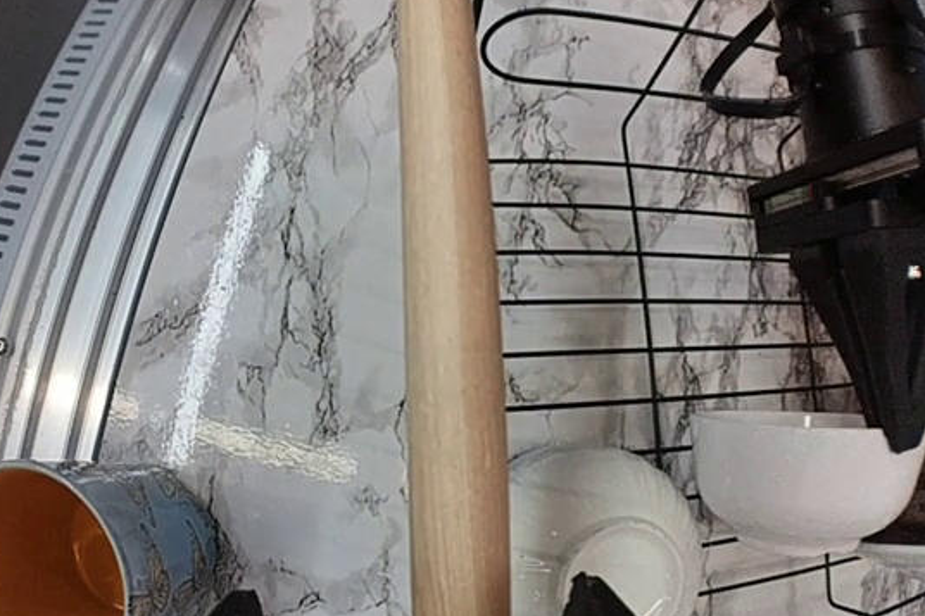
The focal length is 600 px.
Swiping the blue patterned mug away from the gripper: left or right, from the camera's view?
left
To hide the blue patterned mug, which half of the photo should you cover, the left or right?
left
